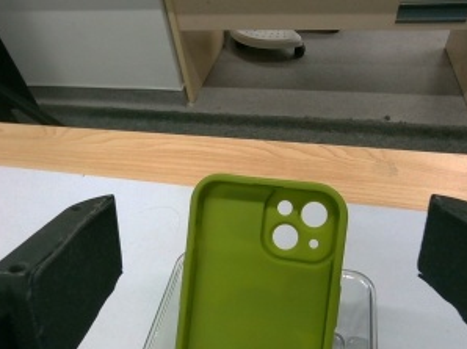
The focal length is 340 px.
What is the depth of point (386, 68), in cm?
159.5
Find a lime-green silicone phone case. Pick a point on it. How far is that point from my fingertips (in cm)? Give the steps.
Where the fingertips would meet: pixel (265, 207), depth: about 11.2 cm
Lime-green silicone phone case: pixel (257, 323), depth: about 16.9 cm
Ahead = object depth - fingertip depth = 16.9 - 11.2 = 5.7 cm
Right of the fingertips: about 0.1 cm
Down from the fingertips: about 6.1 cm
Distance = sqrt(ahead^2 + right^2 + down^2) = sqrt(5.7^2 + 0.1^2 + 6.1^2) = 8.3 cm
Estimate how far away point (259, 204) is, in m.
0.172
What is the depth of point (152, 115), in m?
1.533
